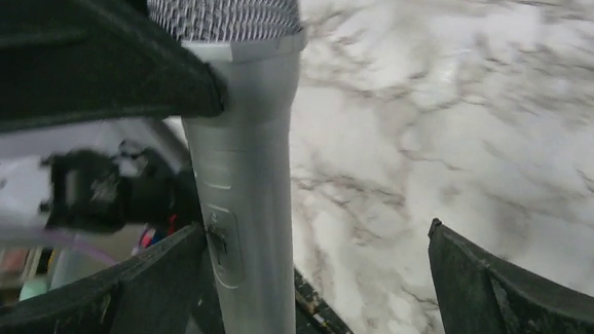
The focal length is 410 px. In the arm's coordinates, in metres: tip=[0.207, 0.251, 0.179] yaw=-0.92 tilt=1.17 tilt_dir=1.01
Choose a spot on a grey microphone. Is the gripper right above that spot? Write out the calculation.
Grey microphone: pixel (242, 169)
Spot straight below the gripper: (478, 239)
Offset right in the picture ≈ -0.003 m
Offset up in the picture ≈ 0.020 m
Picture right, in the arm's axes = (cos(yaw), sin(yaw)) = (cos(-0.92), sin(-0.92)) = (0.606, -0.796)
Picture up, in the arm's axes = (-sin(yaw), cos(yaw)) = (0.796, 0.606)
Move = offset right · picture right + offset up · picture up = -0.003 · (0.606, -0.796) + 0.020 · (0.796, 0.606) = (0.014, 0.015) m
New position = tip + move = (0.207, 0.251) + (0.014, 0.015) = (0.221, 0.266) m
Length of the move = √(0.014² + 0.015²) = 0.021 m
Lined up (within 0.02 m)? 0.021 ≥ 0.02, so no
